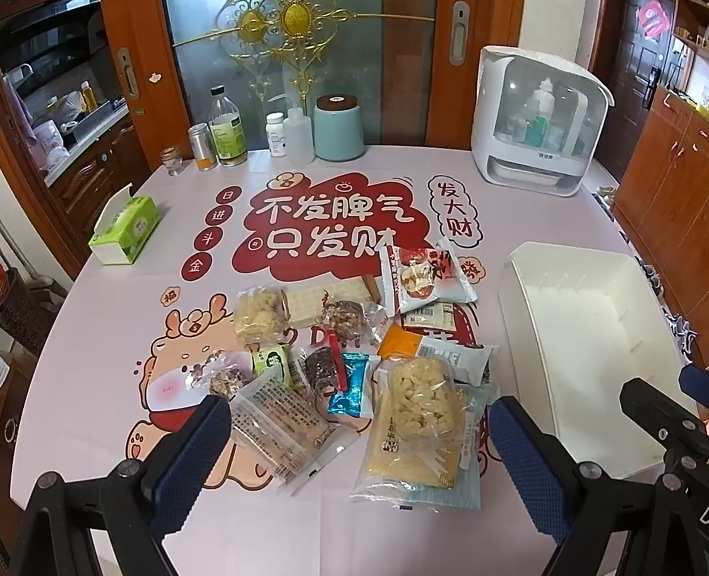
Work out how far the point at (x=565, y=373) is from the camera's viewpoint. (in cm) Approximately 35.2 centimeters.
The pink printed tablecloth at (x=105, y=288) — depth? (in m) Maybe 0.464 meters.
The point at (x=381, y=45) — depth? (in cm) 57.6 centimeters.
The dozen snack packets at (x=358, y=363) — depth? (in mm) Close to 357 millimeters.
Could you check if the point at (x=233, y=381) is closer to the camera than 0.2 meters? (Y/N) N
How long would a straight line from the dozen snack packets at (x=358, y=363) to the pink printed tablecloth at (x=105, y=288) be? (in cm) That's roughly 46.4 centimeters.
